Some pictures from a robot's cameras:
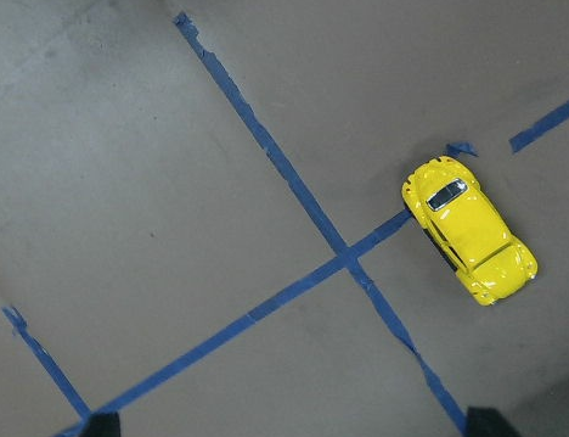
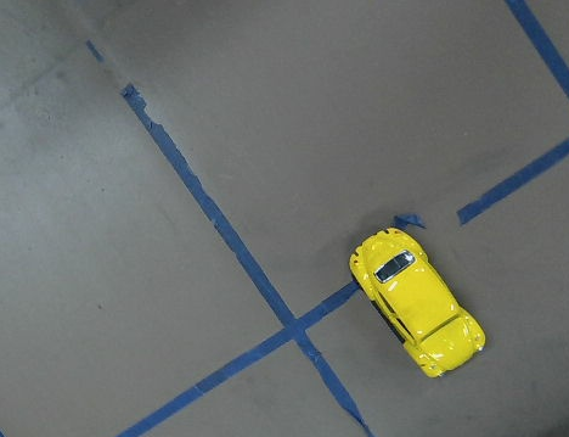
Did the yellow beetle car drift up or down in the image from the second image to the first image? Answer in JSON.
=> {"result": "up"}
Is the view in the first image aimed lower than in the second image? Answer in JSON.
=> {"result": "yes"}
